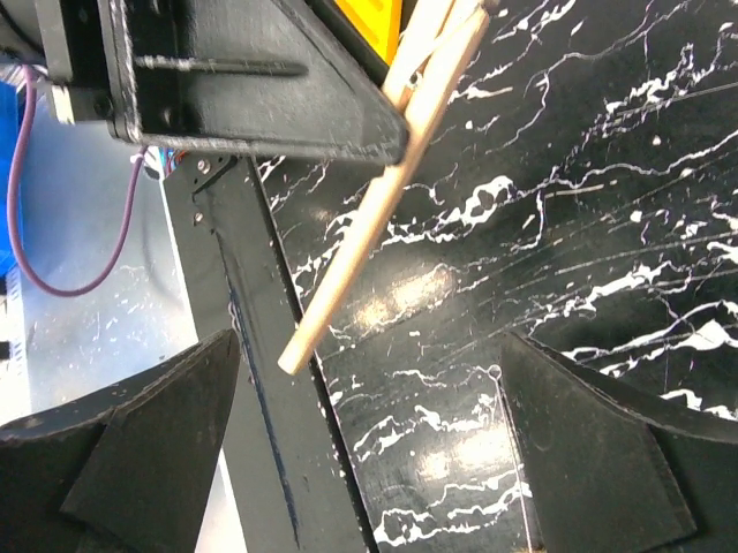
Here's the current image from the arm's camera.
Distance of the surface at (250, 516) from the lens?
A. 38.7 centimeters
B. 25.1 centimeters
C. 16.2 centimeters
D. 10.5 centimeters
A
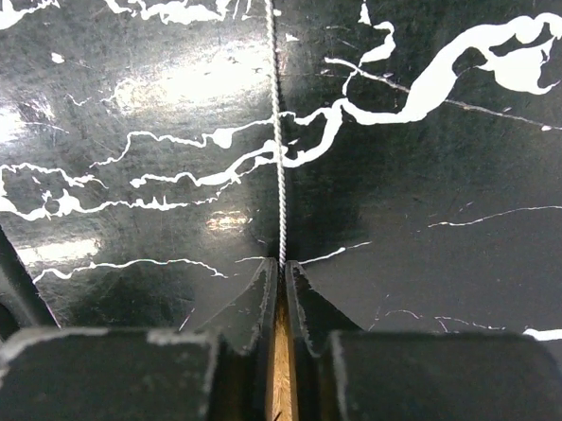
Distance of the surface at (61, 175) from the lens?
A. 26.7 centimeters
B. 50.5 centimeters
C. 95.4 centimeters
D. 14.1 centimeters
D
